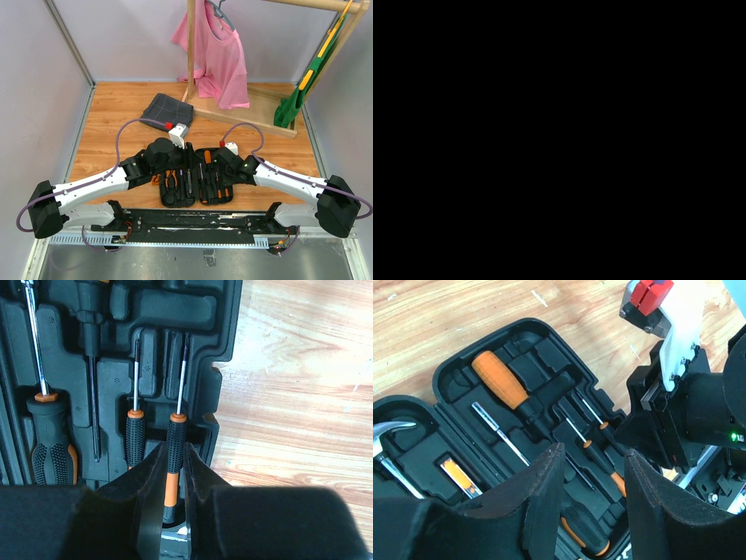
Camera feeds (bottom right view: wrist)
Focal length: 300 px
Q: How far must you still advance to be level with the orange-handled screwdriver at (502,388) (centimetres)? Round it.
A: Around 13 cm
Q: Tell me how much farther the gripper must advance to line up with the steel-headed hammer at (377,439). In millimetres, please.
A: Around 55 mm
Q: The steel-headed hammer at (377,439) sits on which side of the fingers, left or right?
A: Left
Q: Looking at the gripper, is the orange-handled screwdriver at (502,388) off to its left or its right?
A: Left
